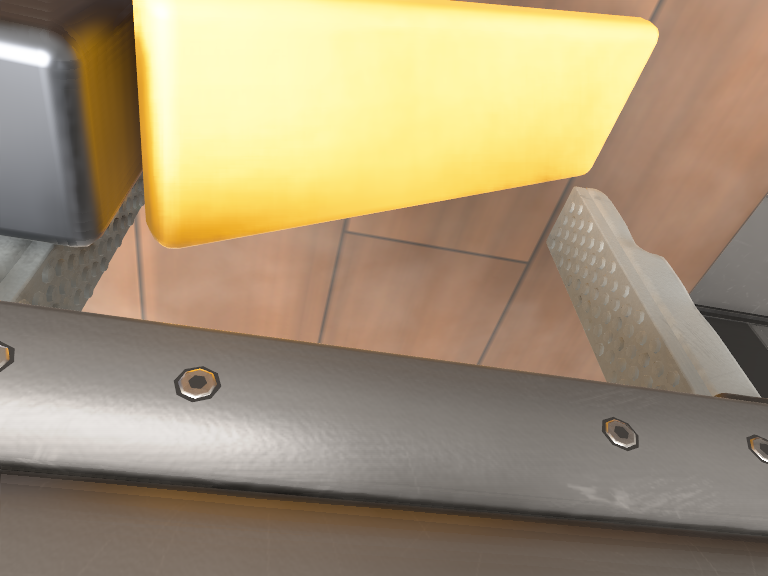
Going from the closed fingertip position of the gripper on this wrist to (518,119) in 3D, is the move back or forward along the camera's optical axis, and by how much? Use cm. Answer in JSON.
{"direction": "back", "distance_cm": 1.9}

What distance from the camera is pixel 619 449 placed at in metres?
0.065

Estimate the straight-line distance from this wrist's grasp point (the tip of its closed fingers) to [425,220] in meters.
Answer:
0.071

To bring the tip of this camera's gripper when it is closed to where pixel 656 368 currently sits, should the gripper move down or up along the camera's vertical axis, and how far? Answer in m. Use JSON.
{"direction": "down", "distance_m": 0.045}

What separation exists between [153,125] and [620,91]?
12.1cm

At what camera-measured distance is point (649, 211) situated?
21.8 centimetres

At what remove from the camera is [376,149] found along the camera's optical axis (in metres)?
0.111

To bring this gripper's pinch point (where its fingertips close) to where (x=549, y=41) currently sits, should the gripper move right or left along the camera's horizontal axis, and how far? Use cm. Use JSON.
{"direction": "right", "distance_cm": 3.9}

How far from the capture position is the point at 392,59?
0.099 meters

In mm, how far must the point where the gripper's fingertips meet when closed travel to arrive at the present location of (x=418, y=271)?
89

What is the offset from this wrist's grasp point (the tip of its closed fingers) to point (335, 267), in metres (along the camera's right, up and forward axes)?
(-0.017, -0.021, 0.082)

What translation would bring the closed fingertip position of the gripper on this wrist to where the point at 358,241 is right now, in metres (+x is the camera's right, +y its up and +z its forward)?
(-0.007, -0.011, 0.074)

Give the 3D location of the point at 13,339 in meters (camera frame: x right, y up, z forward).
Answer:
(-0.039, -0.005, 0.058)

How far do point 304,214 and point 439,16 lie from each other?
0.045 meters

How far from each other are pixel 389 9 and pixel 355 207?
1.56 inches

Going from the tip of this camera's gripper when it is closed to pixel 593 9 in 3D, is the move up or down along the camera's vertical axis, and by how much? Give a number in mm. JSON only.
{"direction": "up", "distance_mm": 56}

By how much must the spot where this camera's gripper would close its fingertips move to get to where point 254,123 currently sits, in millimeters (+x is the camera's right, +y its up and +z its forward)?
(-18, -2, -58)

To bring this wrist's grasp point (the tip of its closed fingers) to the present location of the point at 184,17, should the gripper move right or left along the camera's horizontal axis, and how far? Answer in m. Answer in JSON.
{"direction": "left", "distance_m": 0.024}

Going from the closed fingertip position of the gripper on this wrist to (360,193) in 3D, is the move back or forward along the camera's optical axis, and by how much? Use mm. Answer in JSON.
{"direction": "back", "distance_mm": 33}

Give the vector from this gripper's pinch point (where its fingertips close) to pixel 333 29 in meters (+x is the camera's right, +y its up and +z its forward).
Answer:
(-0.005, 0.012, -0.061)
